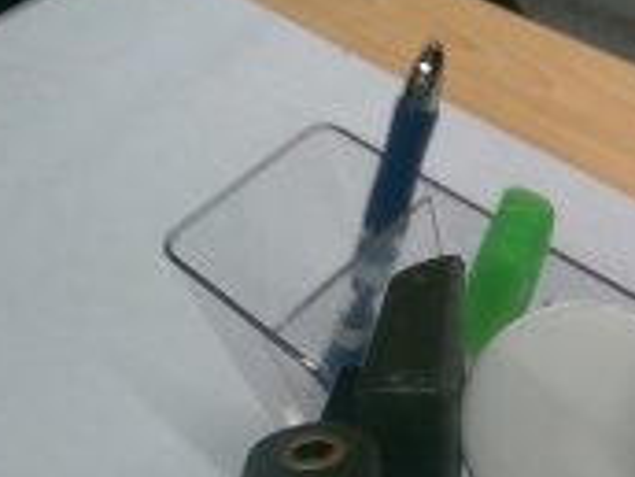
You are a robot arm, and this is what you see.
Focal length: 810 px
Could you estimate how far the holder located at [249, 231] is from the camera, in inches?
9
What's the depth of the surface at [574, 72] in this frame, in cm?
42
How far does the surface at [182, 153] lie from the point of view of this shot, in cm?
41
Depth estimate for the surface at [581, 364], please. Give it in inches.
3
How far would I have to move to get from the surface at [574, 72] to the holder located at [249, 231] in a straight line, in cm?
25
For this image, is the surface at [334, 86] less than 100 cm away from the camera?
yes
